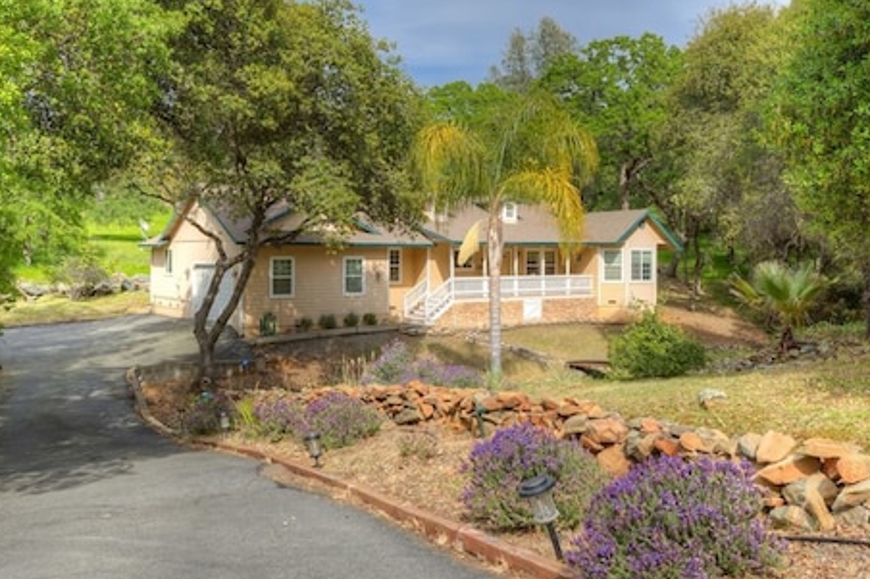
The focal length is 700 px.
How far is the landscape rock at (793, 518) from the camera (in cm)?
478.9
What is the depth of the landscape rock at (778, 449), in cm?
545.3
